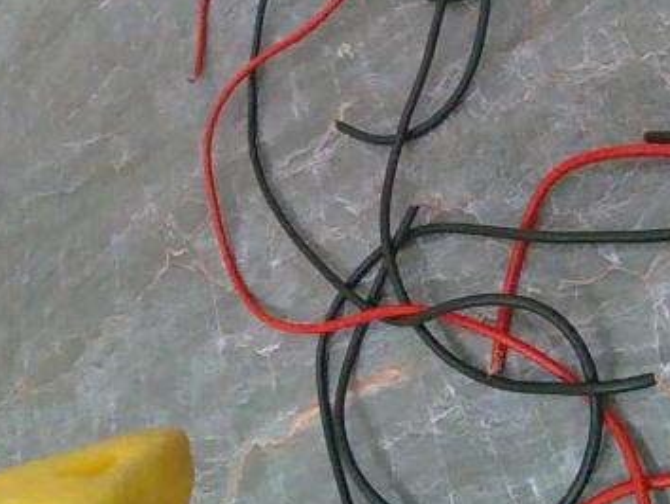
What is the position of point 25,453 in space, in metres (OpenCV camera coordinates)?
(-0.142, 0.093, 0.377)

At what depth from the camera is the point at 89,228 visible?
37.4cm

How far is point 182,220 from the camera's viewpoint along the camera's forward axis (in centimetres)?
32.4

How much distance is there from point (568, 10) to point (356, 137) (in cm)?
8.3

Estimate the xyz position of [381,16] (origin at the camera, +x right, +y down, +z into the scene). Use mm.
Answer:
(17, -85, 262)

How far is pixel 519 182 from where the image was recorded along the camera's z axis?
0.212m

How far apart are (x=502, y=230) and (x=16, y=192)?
322 millimetres

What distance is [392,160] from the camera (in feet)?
0.791

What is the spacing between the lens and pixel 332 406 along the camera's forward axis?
249mm

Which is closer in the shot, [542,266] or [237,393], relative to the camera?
[542,266]

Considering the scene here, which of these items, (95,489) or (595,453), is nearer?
(95,489)

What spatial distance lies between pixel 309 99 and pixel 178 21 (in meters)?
0.109

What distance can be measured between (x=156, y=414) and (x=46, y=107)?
8.10 inches

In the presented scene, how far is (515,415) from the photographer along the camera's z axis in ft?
0.664

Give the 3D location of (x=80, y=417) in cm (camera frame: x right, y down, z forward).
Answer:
(-11.0, 7.2, 35.0)

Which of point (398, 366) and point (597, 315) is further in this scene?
point (398, 366)

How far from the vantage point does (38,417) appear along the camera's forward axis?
37.4 cm

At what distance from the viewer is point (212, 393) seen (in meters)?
0.291

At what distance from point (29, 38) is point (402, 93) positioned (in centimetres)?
30.4

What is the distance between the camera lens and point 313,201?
27.0 cm

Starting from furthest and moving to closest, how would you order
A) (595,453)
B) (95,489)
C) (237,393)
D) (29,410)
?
(29,410)
(237,393)
(595,453)
(95,489)

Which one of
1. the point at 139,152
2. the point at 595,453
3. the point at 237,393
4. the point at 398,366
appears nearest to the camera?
the point at 595,453
